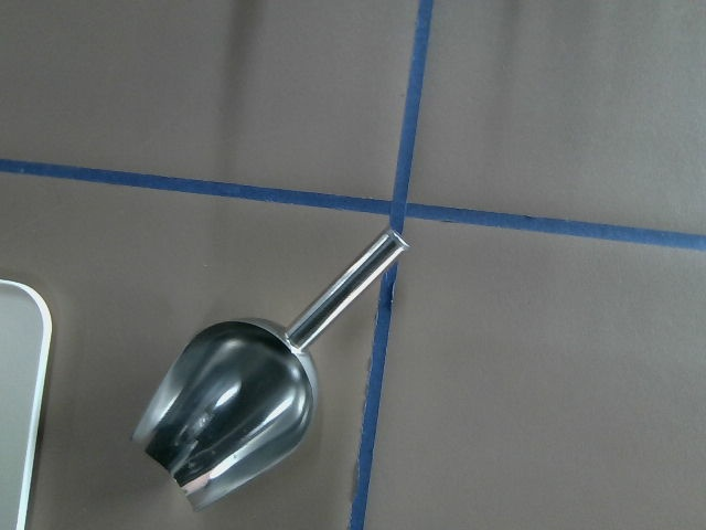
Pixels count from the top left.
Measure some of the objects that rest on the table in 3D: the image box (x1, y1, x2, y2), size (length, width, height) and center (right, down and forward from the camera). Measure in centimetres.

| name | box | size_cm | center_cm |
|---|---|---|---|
| metal scoop | [132, 229, 408, 509] | [22.3, 9.2, 5.7] | [-4.8, 6.5, 33.7] |

